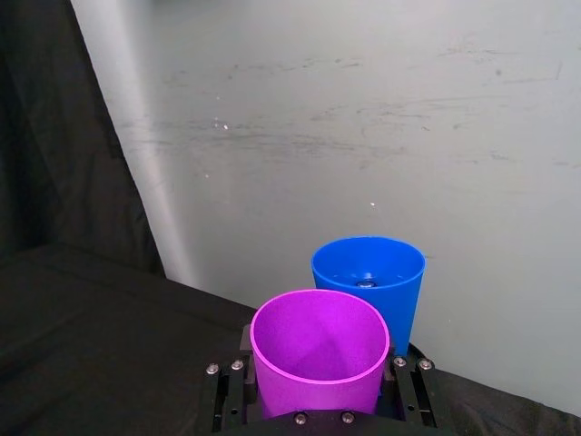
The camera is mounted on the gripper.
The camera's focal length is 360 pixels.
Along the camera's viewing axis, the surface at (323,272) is 8.6 inches out.
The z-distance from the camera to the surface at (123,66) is 32.7 inches.
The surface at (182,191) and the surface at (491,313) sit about 28.7 inches from each other.
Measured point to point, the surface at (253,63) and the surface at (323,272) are 21.8 inches apart.
